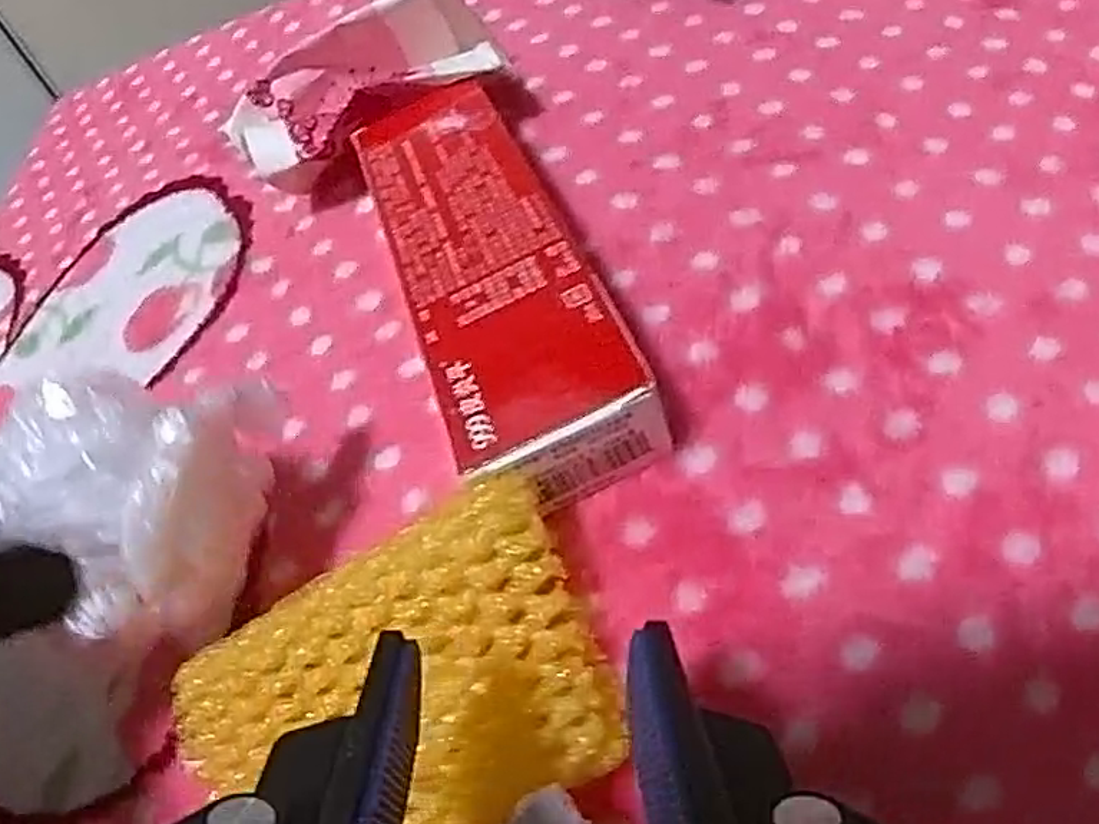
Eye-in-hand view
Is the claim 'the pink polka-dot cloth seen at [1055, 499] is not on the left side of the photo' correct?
yes
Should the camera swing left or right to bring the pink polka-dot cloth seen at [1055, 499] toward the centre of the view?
right
